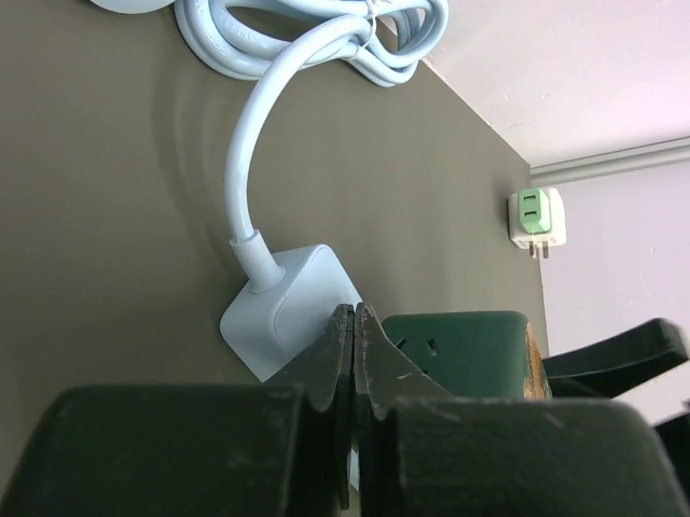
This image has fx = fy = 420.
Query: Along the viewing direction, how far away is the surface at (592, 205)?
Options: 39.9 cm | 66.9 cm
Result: 66.9 cm
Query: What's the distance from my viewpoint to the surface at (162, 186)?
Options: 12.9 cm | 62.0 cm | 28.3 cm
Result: 12.9 cm
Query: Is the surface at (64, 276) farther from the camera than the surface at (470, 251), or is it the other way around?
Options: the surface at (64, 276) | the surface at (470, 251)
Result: the surface at (470, 251)
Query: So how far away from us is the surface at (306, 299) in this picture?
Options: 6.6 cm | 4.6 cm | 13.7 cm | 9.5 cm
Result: 13.7 cm
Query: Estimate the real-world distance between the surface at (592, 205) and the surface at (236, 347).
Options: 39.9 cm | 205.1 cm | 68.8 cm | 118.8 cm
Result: 68.8 cm
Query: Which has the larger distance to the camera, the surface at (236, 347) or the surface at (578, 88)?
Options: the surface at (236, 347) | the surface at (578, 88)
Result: the surface at (578, 88)
